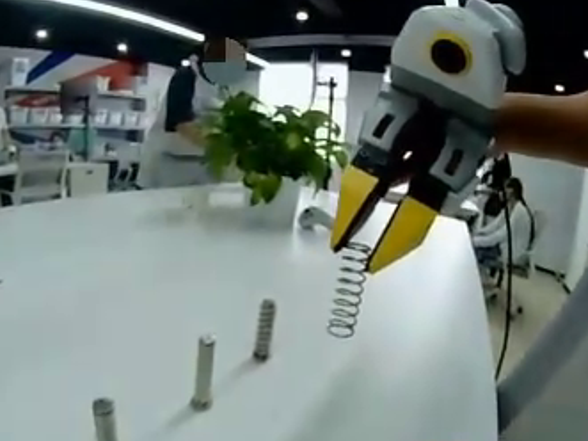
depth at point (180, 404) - 9.5 in.
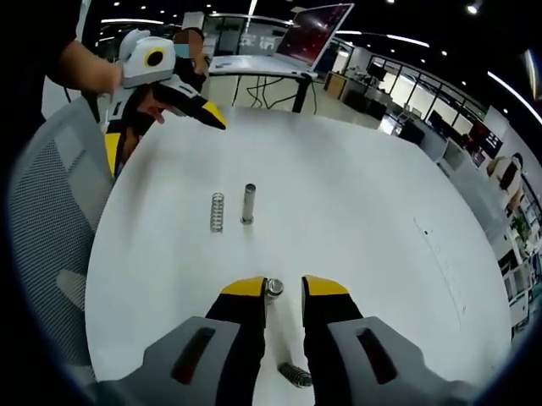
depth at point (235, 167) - 11.6 in.
